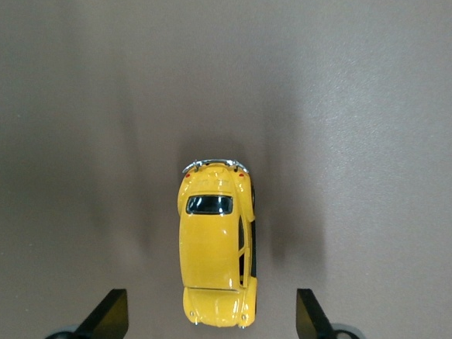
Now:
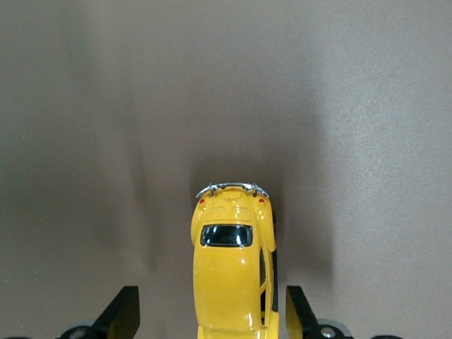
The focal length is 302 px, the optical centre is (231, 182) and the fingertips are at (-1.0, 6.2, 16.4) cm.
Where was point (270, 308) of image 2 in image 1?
[248, 272]
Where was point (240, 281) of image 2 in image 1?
[221, 244]
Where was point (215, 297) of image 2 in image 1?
[198, 259]
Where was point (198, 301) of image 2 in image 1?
[183, 264]
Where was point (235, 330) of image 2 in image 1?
[216, 290]
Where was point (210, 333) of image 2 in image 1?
[194, 294]
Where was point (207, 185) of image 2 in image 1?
[192, 161]
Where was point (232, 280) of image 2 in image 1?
[213, 243]
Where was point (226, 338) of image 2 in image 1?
[208, 298]
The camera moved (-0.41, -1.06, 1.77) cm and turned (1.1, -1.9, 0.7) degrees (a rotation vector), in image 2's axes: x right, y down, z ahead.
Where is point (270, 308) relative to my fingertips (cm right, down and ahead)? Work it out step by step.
In image 1: (248, 272)
Lens distortion: small
Without the rotation = (248, 272) rotated by (-1.1, 1.9, -0.7) degrees = (259, 278)
Parallax in y = 278 − 308 = -30 px
Pixels from centre = 278 − 182 = 96 px
Depth = (focal length × move down − pixels from centre × move ahead) ÷ parallax = (302 × (-1.06) − 96 × 1.77) ÷ (-30) = (-320.12 − 169.92) ÷ (-30) = -490.04 ÷ (-30) = 16.3 cm
Right of the camera = (x − centre x) × depth ÷ focal length = (270 − 231) × 16.3 ÷ 302 = 2.1 cm
Down from the camera = (y − centre y) × depth ÷ focal length = (308 − 182) × 16.3 ÷ 302 = 6.8 cm
From the fingertips = (right, down, depth) − fingertips = (2.1, 6.8, 16.3) − (-1.0, 6.2, 16.4) = (3.1, 0.6, -0.1) cm
Between the fingers? maybe
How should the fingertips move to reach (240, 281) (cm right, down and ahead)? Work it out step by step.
In image 1: (221, 244)
Lens distortion: small
Without the rotation = (221, 244) rotated by (-1.1, 1.9, -0.7) degrees = (232, 250)
Parallax in y = 250 − 281 = -31 px
Pixels from centre = 250 − 182 = 68 px
Depth = (focal length × move down − pixels from centre × move ahead) ÷ parallax = (302 × (-1.06) − 68 × 1.77) ÷ (-31) = (-320.12 − 120.36) ÷ (-31) = -440.48 ÷ (-31) = 14.2 cm
Right of the camera = (x − centre x) × depth ÷ focal length = (240 − 231) × 14.2 ÷ 302 = 0.4 cm
Down from the camera = (y − centre y) × depth ÷ focal length = (281 − 182) × 14.2 ÷ 302 = 4.7 cm
From the fingertips = (right, down, depth) − fingertips = (0.4, 4.7, 14.2) − (-1.0, 6.2, 16.4) = (1.4, -1.5, -2.2) cm
Between the fingers? maybe
